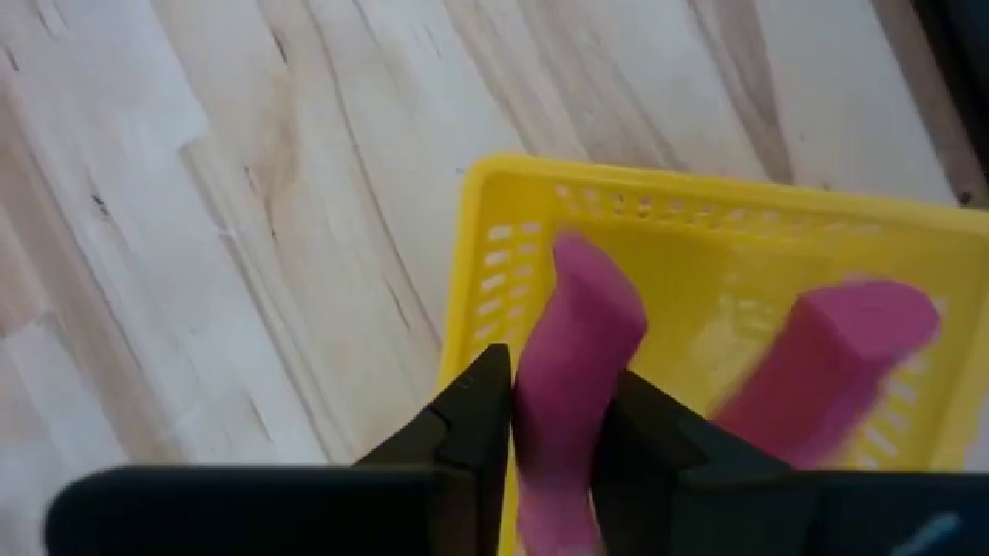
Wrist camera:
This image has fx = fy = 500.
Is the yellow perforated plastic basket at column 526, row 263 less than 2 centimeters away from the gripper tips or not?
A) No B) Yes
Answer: A)
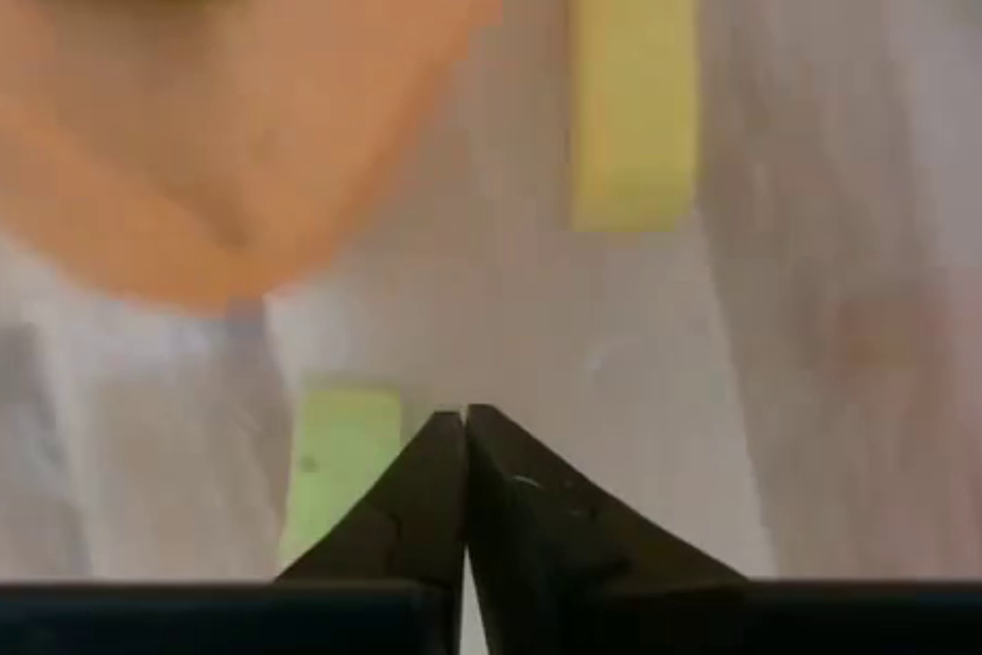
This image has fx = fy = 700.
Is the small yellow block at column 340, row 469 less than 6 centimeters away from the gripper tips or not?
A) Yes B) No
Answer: A)
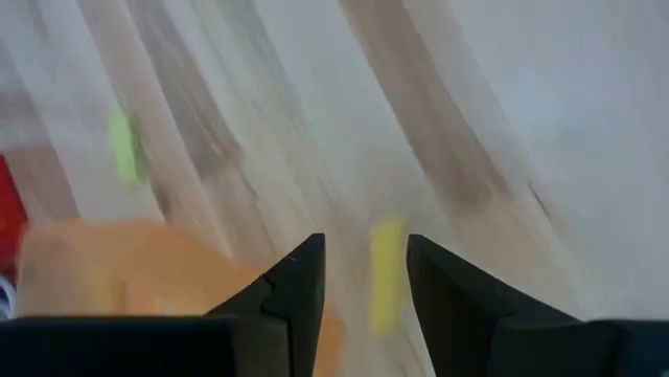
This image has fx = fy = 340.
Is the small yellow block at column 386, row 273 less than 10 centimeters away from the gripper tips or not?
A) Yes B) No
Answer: A)
